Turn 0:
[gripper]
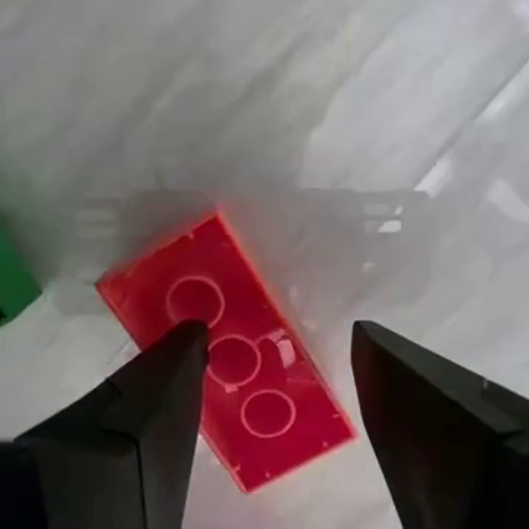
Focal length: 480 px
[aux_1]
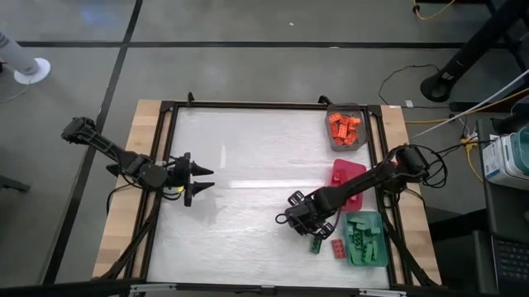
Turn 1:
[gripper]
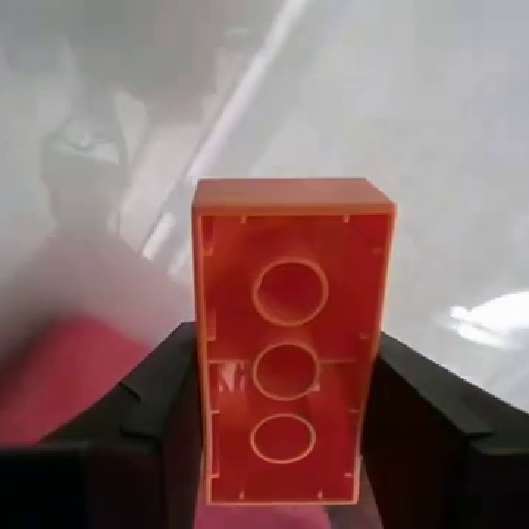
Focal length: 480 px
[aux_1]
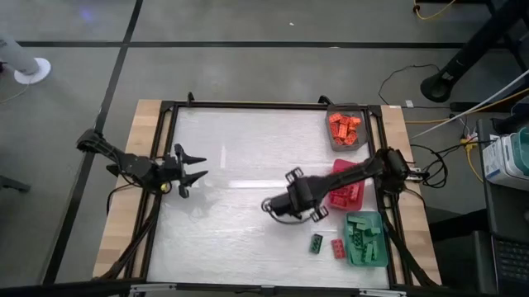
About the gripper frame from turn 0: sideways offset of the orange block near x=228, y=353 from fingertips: 1.0 cm left
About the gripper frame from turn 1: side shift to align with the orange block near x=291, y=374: 0.1 cm right
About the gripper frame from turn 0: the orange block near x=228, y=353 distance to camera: 10.8 cm
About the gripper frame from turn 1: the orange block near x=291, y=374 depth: 8.3 cm
